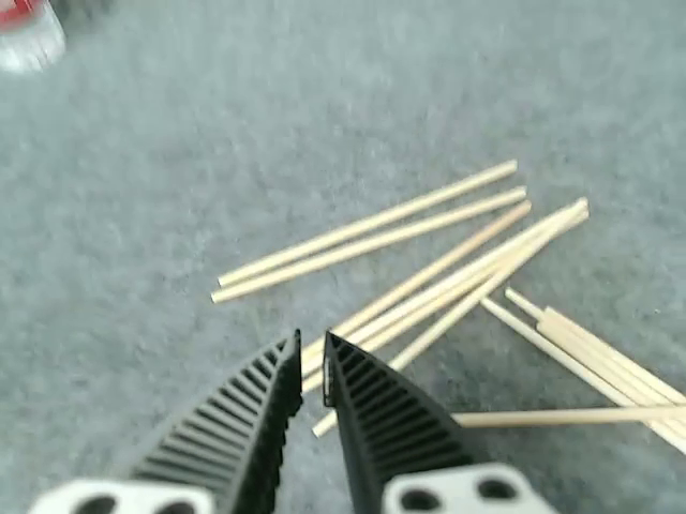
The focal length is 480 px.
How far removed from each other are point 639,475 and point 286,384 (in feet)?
0.607

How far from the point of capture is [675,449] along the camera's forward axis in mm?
214

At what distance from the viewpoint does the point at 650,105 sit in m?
0.312

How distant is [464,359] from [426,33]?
9.70 inches

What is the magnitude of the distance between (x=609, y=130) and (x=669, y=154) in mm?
37

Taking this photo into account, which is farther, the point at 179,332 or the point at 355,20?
the point at 355,20

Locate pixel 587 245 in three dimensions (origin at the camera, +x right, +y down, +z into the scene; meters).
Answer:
(0.135, -0.007, 0.267)

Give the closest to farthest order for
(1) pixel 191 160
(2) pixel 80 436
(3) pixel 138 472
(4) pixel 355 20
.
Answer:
(3) pixel 138 472 → (2) pixel 80 436 → (1) pixel 191 160 → (4) pixel 355 20

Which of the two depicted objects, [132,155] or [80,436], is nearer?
[80,436]

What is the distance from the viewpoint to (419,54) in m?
0.350

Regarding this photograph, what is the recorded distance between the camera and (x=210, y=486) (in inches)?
3.01

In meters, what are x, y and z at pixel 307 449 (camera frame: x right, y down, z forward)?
(-0.016, 0.089, 0.227)

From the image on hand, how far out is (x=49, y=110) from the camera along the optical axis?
35.2cm

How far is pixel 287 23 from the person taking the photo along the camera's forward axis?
1.236 ft

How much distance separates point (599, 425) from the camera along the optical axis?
22.2cm

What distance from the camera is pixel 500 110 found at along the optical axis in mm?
319

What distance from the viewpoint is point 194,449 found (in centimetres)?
8.5

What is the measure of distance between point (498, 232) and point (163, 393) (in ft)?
0.657

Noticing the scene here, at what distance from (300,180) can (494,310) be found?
0.461 ft

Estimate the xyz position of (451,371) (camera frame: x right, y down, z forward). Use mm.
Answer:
(54, 55, 240)

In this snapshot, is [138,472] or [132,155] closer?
[138,472]

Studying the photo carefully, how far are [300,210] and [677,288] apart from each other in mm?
208

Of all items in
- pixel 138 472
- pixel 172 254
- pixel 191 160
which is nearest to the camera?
pixel 138 472
